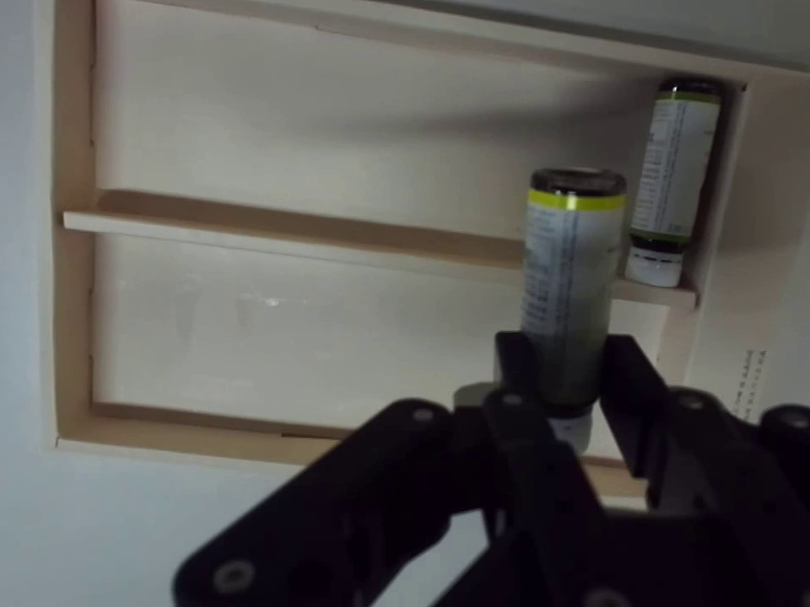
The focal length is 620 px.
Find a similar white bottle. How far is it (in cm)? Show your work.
Location: (677, 164)
Edge pixels: (647, 284), (695, 79)
Size in pixels = sqrt((695 - 647)**2 + (284 - 79)**2) = 211 px
Actual size ~ 7.9 cm
Distance from the camera = focal length * actual size / size in pixels = 620 * 7.9 / 211 = 23.2 cm
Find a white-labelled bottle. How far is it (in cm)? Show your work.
Location: (574, 287)
Edge pixels: (521, 306), (609, 314)
Size in pixels = sqrt((609 - 521)**2 + (314 - 306)**2) = 88 px
Actual size ~ 2.2 cm
Distance from the camera = focal length * actual size / size in pixels = 620 * 2.2 / 88 = 15.5 cm
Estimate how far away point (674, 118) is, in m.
0.232
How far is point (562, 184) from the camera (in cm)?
14.8
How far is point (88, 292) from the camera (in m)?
0.249
